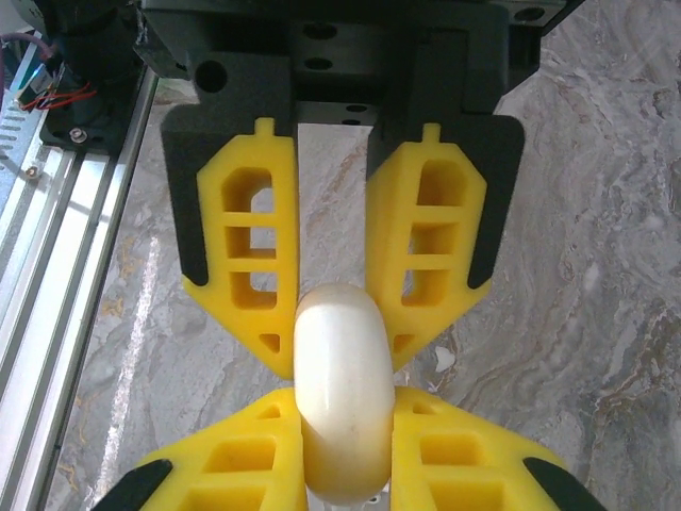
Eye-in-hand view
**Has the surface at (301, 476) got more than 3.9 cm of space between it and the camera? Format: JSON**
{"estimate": true}

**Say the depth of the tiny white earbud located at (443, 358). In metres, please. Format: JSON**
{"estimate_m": 0.360}

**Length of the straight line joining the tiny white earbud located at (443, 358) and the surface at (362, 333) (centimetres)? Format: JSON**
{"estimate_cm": 29.7}

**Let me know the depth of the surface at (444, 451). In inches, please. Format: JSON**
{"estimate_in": 2.8}

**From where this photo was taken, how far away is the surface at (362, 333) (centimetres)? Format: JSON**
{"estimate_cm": 8.4}

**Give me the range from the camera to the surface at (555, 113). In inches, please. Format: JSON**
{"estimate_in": 19.0}

